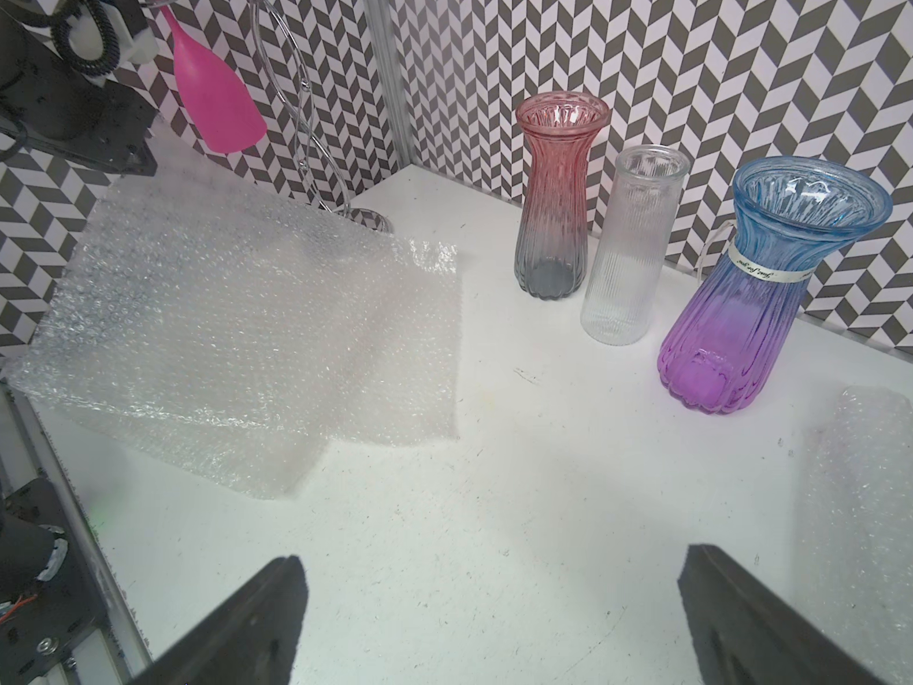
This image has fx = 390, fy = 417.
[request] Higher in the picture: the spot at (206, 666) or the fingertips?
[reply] the fingertips
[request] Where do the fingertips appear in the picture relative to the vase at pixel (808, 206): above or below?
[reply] below
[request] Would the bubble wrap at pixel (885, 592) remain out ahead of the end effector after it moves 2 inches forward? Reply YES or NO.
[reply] YES
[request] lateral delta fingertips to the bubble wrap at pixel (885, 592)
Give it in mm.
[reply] right: 289 millimetres
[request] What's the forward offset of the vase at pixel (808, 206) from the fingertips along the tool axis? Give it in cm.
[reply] 25.9 centimetres
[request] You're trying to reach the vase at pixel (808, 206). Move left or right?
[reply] right
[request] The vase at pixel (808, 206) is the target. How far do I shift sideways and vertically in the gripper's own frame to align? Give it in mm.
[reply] right: 274 millimetres, then up: 46 millimetres
